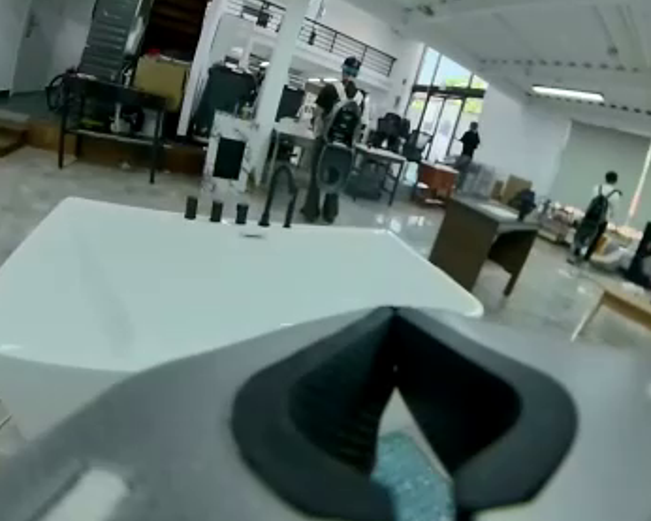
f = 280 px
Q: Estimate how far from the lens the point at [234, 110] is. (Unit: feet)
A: About 9.7 feet.
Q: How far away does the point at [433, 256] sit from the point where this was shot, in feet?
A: About 7.3 feet.
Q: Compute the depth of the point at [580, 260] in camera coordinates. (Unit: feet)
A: About 12.2 feet.
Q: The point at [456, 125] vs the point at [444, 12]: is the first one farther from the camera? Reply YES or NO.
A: YES.
